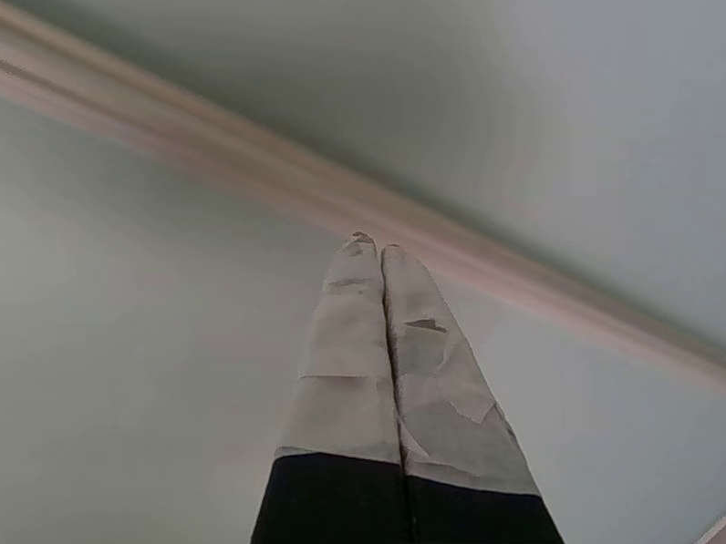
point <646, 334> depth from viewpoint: 438 millimeters
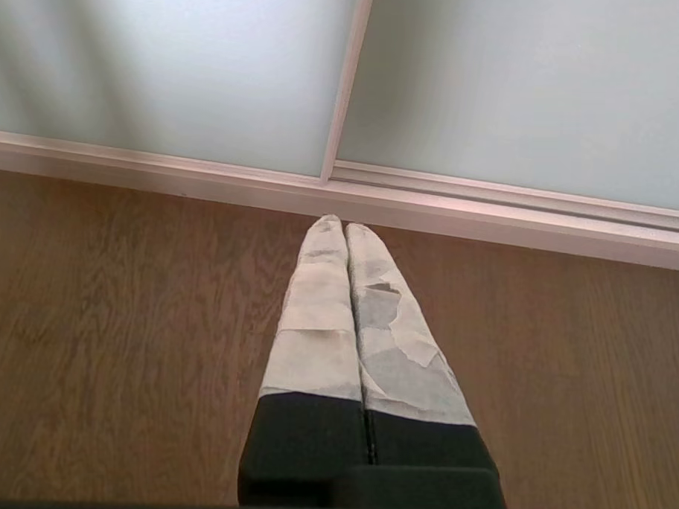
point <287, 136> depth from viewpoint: 703 millimeters
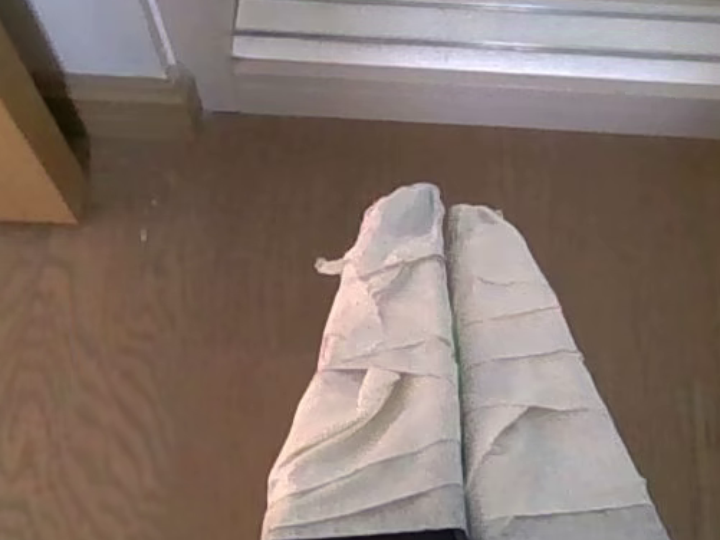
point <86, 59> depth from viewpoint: 767 millimeters
